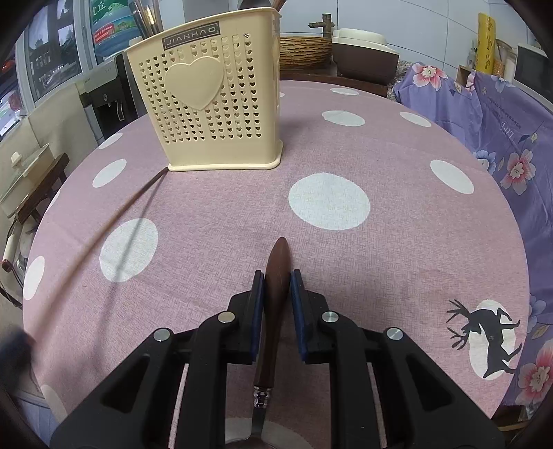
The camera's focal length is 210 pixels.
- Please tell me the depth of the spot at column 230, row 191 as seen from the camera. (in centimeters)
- 19.1 cm
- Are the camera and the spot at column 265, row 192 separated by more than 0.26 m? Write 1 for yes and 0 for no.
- 0
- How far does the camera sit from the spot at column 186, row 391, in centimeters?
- 3.8 cm
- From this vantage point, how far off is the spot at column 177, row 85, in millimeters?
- 142 mm
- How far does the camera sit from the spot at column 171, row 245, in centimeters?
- 15.3 cm
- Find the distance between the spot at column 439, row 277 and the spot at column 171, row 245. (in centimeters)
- 20.7 cm
